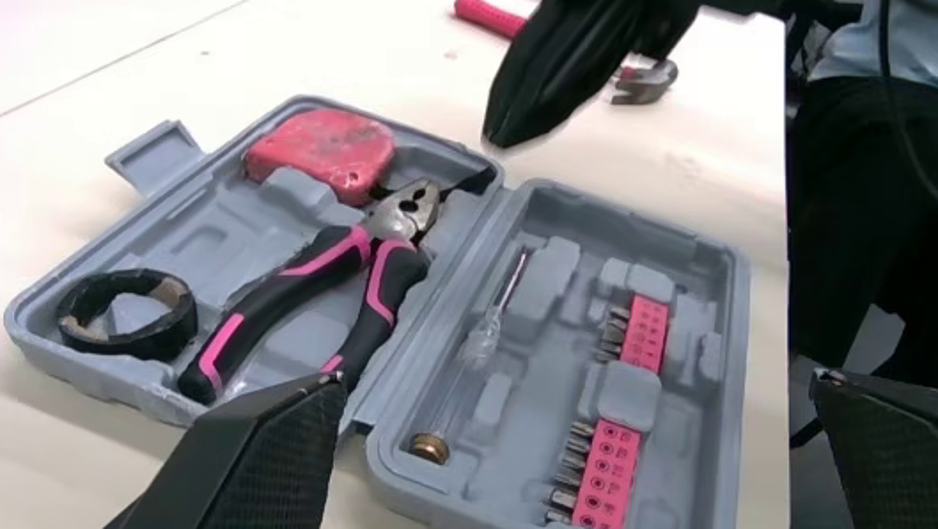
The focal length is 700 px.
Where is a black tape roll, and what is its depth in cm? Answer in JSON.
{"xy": [160, 341], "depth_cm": 24.0}
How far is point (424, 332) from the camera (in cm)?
26.4
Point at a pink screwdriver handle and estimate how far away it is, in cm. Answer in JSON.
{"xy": [476, 11], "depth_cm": 55.3}
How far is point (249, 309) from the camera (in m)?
0.26
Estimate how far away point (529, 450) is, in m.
0.24
